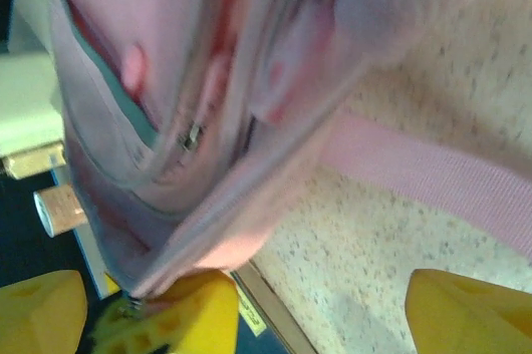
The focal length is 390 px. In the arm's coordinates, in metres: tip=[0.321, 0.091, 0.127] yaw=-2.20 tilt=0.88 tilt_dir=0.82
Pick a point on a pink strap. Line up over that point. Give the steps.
Pink strap: pixel (439, 175)
Spot straight below the gripper: (454, 163)
Offset right in the image ≈ -0.005 m
Offset up in the image ≈ -0.007 m
Image right, in the arm's axes = (cos(yaw), sin(yaw)) = (cos(-2.20), sin(-2.20)) = (-0.589, -0.808)
Image up, in the arm's axes = (-sin(yaw), cos(yaw)) = (0.808, -0.589)
Move = offset right × image right + offset up × image up = -0.005 × (-0.589, -0.808) + (-0.007) × (0.808, -0.589) = (-0.003, 0.008) m
New position = tip + move = (0.321, 0.091) + (-0.003, 0.008) = (0.318, 0.099) m
Length of the move = √((-0.003)² + 0.008²) = 0.009 m
Already lined up (within 0.02 m)? 0.009 < 0.02, so yes
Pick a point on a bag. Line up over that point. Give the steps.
Bag: pixel (169, 50)
Spot straight below the gripper: (454, 163)
Offset right in the image ≈ -0.091 m
Offset up in the image ≈ 0.044 m
Image right, in the arm's axes = (cos(yaw), sin(yaw)) = (cos(-2.20), sin(-2.20)) = (-0.589, -0.808)
Image up, in the arm's axes = (-sin(yaw), cos(yaw)) = (0.808, -0.589)
Move = offset right × image right + offset up × image up = -0.091 × (-0.589, -0.808) + 0.044 × (0.808, -0.589) = (0.089, 0.048) m
New position = tip + move = (0.321, 0.091) + (0.089, 0.048) = (0.410, 0.139) m
Length of the move = √(0.089² + 0.048²) = 0.101 m
Already lined up (within 0.02 m)? 0.101 ≥ 0.02, so no
